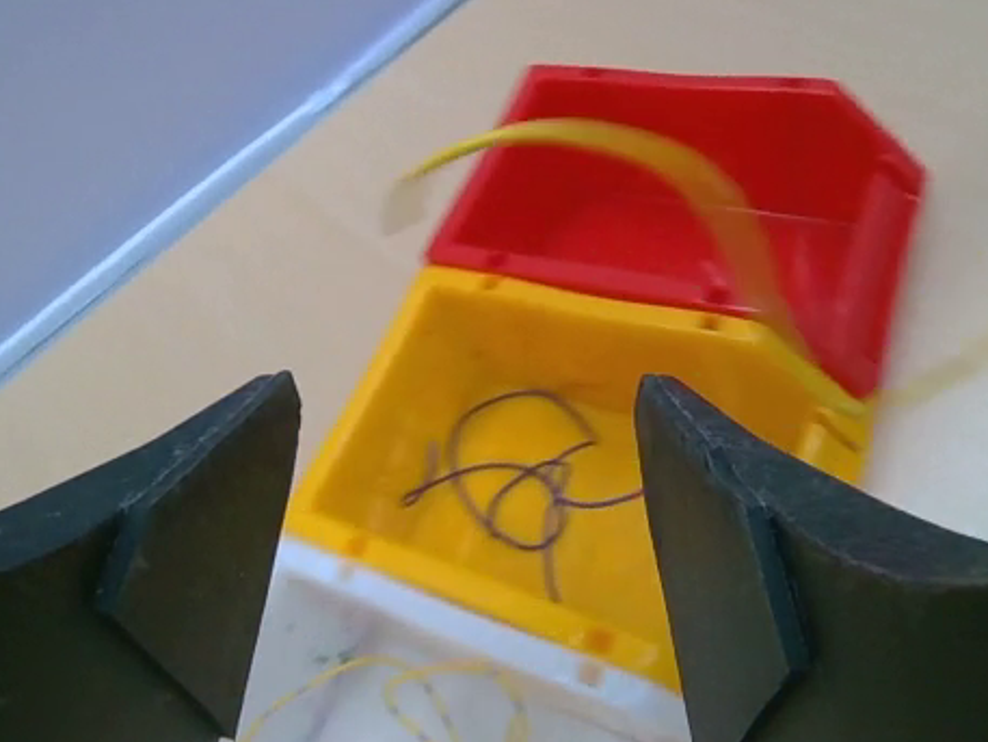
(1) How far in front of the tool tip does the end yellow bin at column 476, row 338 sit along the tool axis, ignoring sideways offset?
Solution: 13.3 cm
